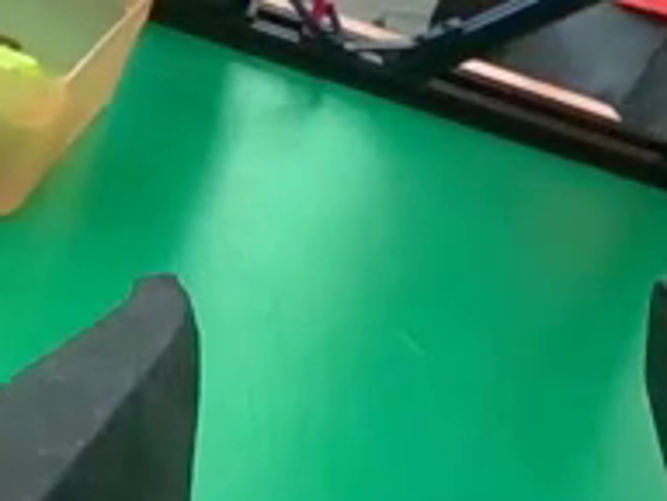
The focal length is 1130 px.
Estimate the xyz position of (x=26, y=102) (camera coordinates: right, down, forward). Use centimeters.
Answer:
(-12.1, -5.8, 43.8)

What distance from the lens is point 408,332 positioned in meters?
0.50

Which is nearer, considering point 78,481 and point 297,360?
point 78,481

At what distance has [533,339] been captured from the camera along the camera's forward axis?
0.54 m

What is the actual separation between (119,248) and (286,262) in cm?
8.2

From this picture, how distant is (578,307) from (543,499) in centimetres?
17.5

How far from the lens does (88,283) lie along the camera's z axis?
0.45m

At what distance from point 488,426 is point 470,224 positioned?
195mm

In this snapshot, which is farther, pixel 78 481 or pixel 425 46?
pixel 425 46

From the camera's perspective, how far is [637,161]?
818 mm

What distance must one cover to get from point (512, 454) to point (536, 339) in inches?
4.11

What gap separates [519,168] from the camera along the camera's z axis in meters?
0.75

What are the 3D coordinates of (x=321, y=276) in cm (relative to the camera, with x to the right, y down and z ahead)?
(-0.6, 1.1, 51.9)

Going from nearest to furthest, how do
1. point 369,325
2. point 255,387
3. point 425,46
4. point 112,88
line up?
point 255,387
point 369,325
point 112,88
point 425,46

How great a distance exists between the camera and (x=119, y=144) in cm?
56.7

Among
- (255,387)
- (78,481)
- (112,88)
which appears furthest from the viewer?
(112,88)

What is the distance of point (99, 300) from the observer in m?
0.44

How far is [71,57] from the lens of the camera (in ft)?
1.94

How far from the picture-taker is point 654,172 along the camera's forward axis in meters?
0.82

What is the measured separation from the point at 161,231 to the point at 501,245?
209 mm

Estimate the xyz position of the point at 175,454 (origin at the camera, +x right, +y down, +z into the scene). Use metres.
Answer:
(-0.013, 0.017, 0.096)

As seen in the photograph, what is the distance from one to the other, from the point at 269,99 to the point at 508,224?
0.547 feet

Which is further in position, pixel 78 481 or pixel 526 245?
pixel 526 245
